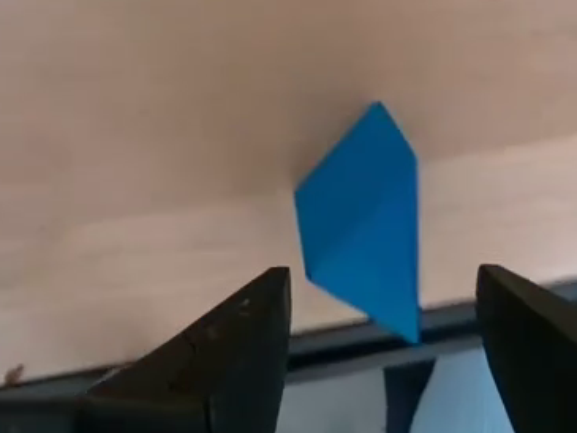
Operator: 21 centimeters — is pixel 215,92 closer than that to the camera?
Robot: Yes
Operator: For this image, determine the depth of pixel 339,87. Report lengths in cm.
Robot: Approx. 10.2 centimeters
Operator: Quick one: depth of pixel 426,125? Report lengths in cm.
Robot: Approx. 10.7 centimeters
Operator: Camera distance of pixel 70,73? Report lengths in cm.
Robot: Approx. 9.9 centimeters
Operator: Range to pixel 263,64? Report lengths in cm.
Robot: Approx. 9.9 centimeters
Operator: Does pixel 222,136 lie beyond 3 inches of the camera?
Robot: Yes
